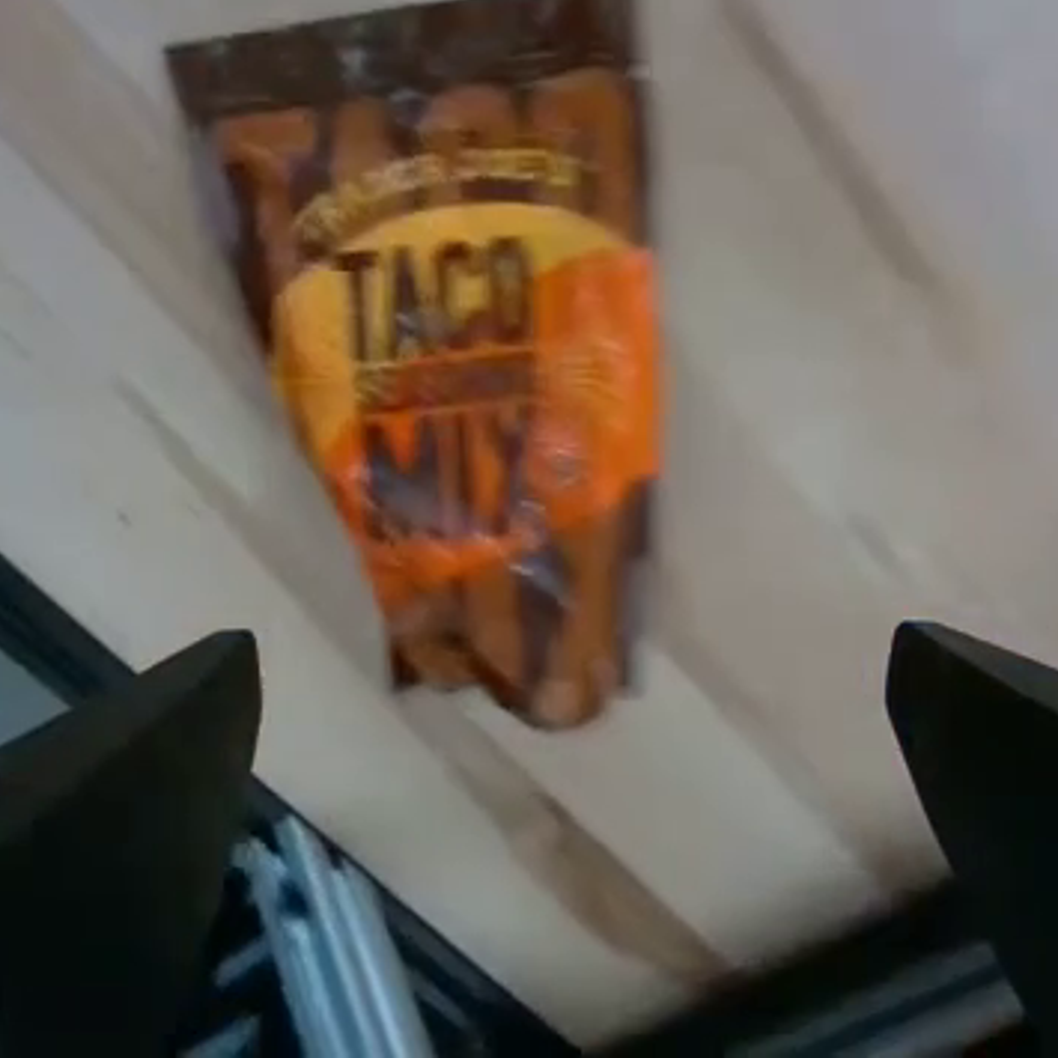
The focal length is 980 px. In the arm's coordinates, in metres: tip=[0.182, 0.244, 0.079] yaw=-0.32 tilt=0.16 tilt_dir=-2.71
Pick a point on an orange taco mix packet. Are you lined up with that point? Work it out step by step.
Orange taco mix packet: pixel (466, 463)
Spot straight below the gripper: (610, 444)
Offset right in the picture ≈ -0.024 m
Offset up in the picture ≈ -0.003 m
Picture right, in the arm's axes = (cos(yaw), sin(yaw)) = (cos(-0.32), sin(-0.32)) = (0.949, -0.315)
Picture up, in the arm's axes = (-sin(yaw), cos(yaw)) = (0.315, 0.949)
Move = offset right × picture right + offset up × picture up = -0.024 × (0.949, -0.315) + (-0.003) × (0.315, 0.949) = (-0.024, 0.005) m
Goal = tip + move = (0.182, 0.244) + (-0.024, 0.005) = (0.158, 0.249) m
Distance to move = √((-0.024)² + 0.005²) = 0.025 m
Lined up (within 0.02 m)? 0.025 ≥ 0.02, so no
